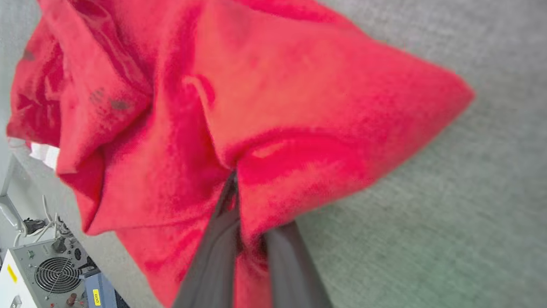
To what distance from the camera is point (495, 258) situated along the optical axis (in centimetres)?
9.0

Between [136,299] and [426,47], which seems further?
[136,299]

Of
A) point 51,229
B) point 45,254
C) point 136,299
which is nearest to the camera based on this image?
point 136,299

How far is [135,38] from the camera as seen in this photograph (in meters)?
0.134

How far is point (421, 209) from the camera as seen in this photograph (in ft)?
0.321

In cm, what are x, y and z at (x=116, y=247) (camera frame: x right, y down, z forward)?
(-11.1, 6.7, 17.4)

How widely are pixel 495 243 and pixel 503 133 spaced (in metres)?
0.036

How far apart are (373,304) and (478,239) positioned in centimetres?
4.4

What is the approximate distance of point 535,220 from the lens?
8.6cm

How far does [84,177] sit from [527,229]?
0.191m

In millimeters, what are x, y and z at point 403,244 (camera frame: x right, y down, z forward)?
(47, 33, 100)

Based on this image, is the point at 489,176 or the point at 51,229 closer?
the point at 489,176

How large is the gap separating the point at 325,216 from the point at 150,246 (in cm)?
9.5

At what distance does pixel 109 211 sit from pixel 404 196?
0.142m

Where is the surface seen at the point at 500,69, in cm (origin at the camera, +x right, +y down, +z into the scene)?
(7.4, -2.7, 9.1)

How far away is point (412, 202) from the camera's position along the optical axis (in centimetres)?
9.9

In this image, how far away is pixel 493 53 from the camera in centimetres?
9.2

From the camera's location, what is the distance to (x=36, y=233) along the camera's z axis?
97.3 cm

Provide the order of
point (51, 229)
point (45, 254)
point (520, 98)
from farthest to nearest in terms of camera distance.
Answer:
point (51, 229)
point (45, 254)
point (520, 98)

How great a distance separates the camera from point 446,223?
95mm

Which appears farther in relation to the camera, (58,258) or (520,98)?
(58,258)

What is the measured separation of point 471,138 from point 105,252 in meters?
0.225

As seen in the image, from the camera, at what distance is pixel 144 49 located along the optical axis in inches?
5.16
